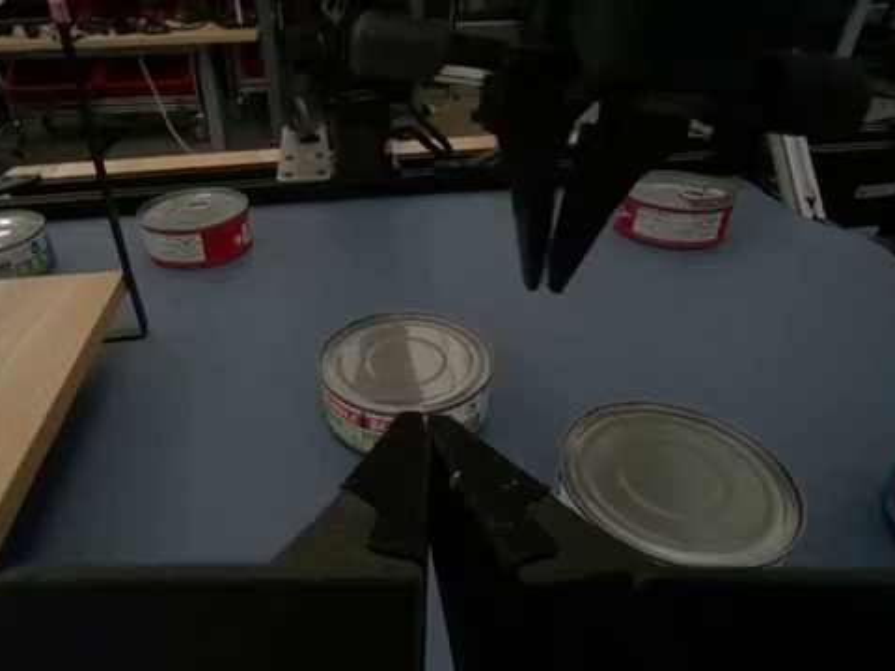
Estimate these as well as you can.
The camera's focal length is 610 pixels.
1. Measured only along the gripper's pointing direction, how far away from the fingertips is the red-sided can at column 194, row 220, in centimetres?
35.4
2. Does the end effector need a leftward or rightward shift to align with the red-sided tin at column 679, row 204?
right
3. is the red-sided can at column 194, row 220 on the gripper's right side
no
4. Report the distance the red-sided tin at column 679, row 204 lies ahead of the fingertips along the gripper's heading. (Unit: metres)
0.360
